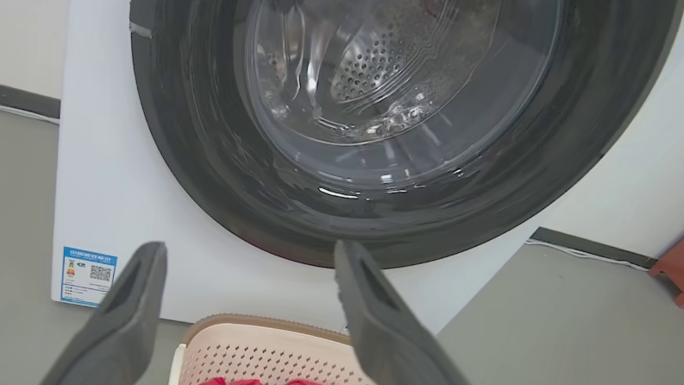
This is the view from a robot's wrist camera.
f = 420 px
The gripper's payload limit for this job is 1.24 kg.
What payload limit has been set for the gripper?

1.24 kg

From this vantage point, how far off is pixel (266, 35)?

392 mm

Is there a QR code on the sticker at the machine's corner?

Yes, there is

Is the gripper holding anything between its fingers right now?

No, it looks empty

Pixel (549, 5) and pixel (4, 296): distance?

732 mm

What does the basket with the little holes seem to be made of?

Plastic

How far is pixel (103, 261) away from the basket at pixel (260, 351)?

235 mm

